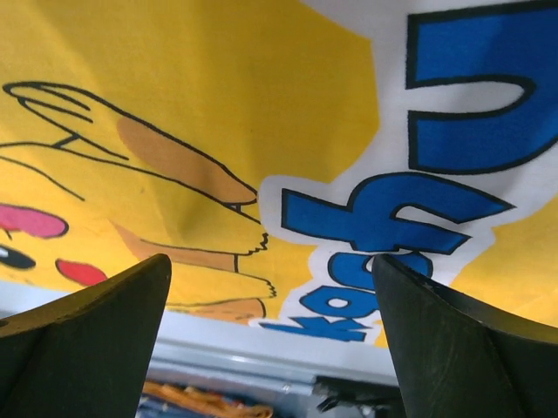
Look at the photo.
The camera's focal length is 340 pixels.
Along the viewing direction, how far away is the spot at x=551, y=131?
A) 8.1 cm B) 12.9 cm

A)

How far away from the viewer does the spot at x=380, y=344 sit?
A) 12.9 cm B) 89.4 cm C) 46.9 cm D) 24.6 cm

D)

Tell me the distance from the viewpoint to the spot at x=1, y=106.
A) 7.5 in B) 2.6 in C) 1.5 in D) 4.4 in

D)

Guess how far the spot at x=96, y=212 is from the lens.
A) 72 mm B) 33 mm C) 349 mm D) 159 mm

D)

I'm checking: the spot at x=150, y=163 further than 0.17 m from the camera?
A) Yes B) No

B)

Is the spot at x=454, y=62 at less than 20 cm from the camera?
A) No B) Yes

B)

